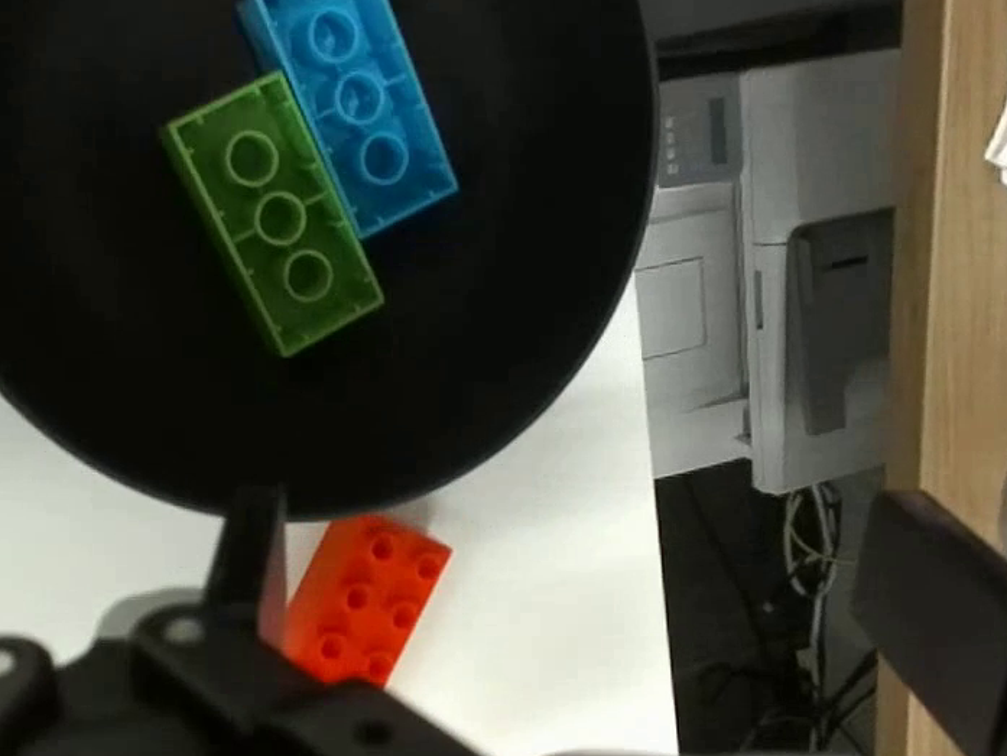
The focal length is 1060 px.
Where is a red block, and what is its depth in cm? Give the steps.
Position in the image: (379, 561)
Endpoints: (306, 574), (412, 627)
Size in pixels = √((412 − 306)² + (627 − 574)²) = 119 px
True size ≈ 3.5 cm
Distance = focal length × true size / size in pixels = 1060 × 3.5 / 119 = 31.2 cm
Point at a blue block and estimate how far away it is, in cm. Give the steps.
Position in the image: (321, 31)
Endpoints: (307, 116), (413, 70)
Size in pixels = √((413 − 307)² + (116 − 70)²) = 116 px
True size ≈ 3.0 cm
Distance = focal length × true size / size in pixels = 1060 × 3.0 / 116 = 27.4 cm
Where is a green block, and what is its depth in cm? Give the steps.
Position in the image: (244, 153)
Endpoints: (219, 100), (330, 332)
Size in pixels = √((330 − 219)² + (332 − 100)²) = 257 px
True size ≈ 6.3 cm
Distance = focal length × true size / size in pixels = 1060 × 6.3 / 257 = 26.0 cm
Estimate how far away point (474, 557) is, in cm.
34.0
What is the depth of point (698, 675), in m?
1.450
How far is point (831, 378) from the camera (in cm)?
103.3
